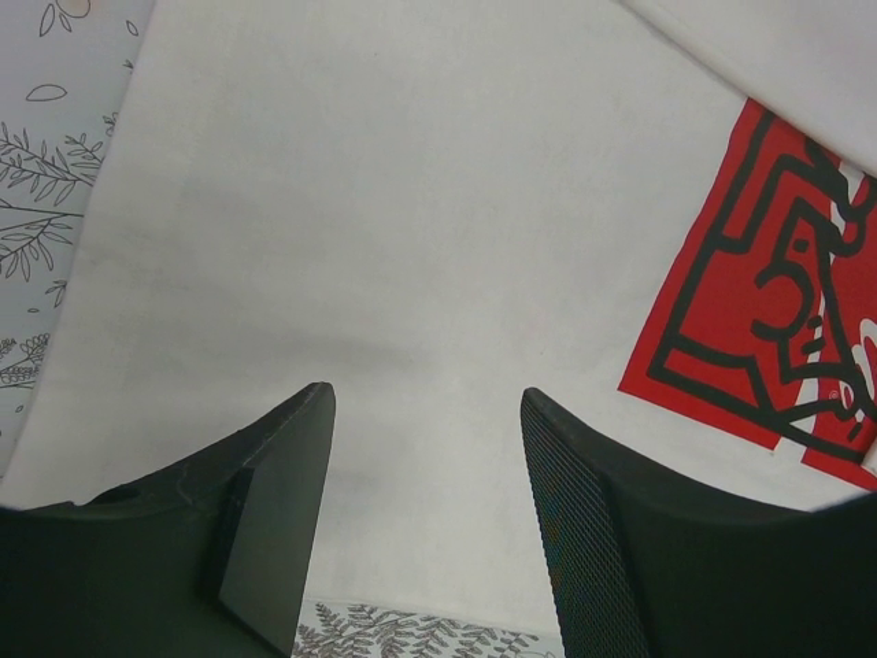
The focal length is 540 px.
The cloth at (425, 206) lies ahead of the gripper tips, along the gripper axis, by 86 millimetres.
